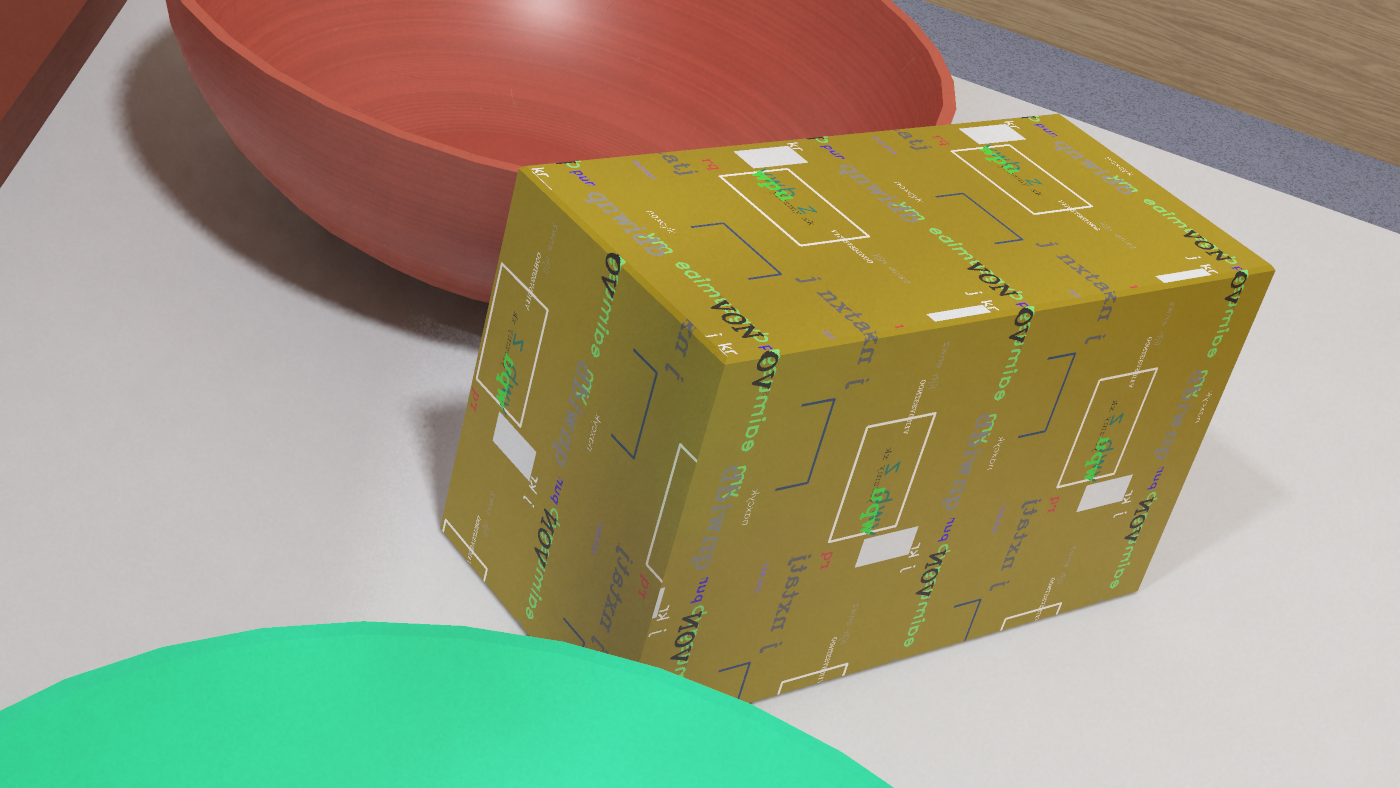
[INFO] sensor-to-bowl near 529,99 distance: 0.553 metres
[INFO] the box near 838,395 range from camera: 0.351 metres
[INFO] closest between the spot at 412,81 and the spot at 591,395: The spot at 591,395
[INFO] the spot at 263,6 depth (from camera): 0.515 metres
